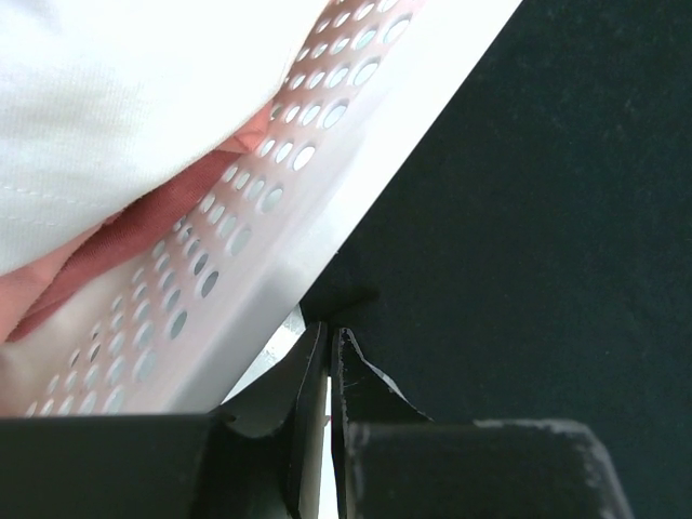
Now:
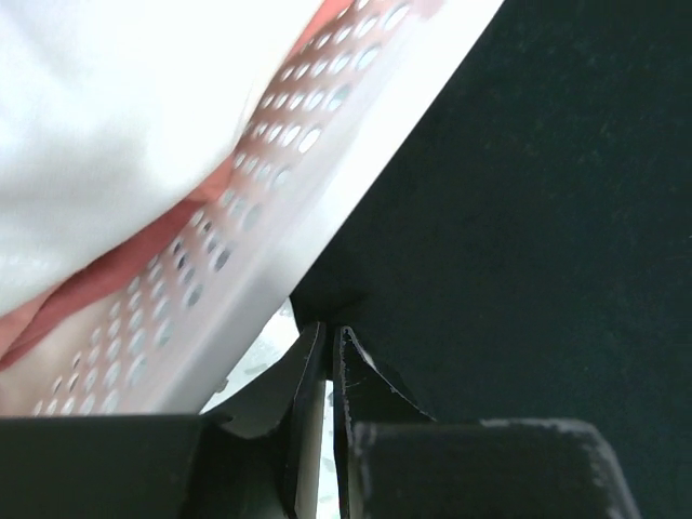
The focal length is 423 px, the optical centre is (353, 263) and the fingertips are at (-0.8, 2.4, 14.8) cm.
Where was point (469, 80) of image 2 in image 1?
[500, 47]
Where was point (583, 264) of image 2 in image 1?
[606, 242]
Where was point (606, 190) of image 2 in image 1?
[629, 167]
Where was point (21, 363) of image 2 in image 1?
[36, 334]
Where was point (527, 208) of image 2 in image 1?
[552, 182]
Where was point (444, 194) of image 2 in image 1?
[471, 165]
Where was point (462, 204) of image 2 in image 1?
[488, 177]
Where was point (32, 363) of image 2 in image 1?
[47, 336]
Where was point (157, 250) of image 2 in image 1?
[186, 208]
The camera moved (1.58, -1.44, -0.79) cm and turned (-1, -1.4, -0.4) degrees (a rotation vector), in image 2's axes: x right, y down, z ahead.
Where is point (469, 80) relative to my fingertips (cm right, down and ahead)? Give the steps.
Same point in image 1: (500, 47)
Lens distortion: small
Without the rotation = (500, 47) rotated by (1, 1.4, 0.4) degrees = (515, 37)
Parallax in x = 515 - 469 = 46 px
Pixels from centre = 515 - 353 = 162 px
Depth = (focal length * move right - pixels from centre * move ahead) / parallax = (423 * 1.58 - 162 * (-0.79)) / 46 = (668.34 - (-127.98)) / 46 = 796.32 / 46 = 17.3 cm
Right of the camera = (x - centre x) * depth / focal length = (469 - 353) * 17.3 / 423 = 4.7 cm
Down from the camera = (y - centre y) * depth / focal length = (80 - 263) * 17.3 / 423 = -7.5 cm
From the fingertips = (right, down, depth) - fingertips = (4.7, -7.5, 17.3) - (-0.8, 2.4, 14.8) = (5.5, -9.9, 2.5) cm
Between the fingers? no
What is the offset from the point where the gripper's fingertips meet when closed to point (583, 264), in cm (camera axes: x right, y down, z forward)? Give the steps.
Same point in image 1: (606, 242)
Lens distortion: small
Without the rotation = (606, 242) rotated by (1, 1.4, 0.4) degrees = (621, 236)
Parallax in x = 621 - 583 = 38 px
Pixels from centre = 621 - 353 = 268 px
Depth = (focal length * move right - pixels from centre * move ahead) / parallax = (423 * 1.58 - 268 * (-0.79)) / 38 = (668.34 - (-211.72)) / 38 = 880.06 / 38 = 23.2 cm
Right of the camera: about 12.8 cm
Down from the camera: about 0.1 cm
From the fingertips = (right, down, depth) - fingertips = (12.8, 0.1, 23.2) - (-0.8, 2.4, 14.8) = (13.6, -2.3, 8.4) cm
Between the fingers? no
